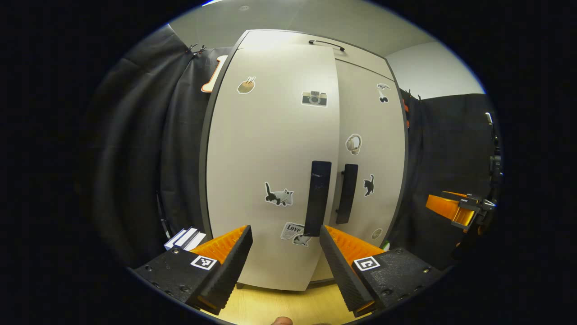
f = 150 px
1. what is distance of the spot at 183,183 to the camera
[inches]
22.1 inches from the camera.
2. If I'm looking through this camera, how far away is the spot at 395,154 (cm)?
Close to 28.9 centimeters.
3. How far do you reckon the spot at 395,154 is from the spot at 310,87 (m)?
Looks like 0.271 meters.
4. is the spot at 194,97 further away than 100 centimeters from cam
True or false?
False.
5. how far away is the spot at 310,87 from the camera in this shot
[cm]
About 20.3 centimeters from the camera.
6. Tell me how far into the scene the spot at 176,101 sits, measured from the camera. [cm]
Its depth is about 49.6 centimeters.
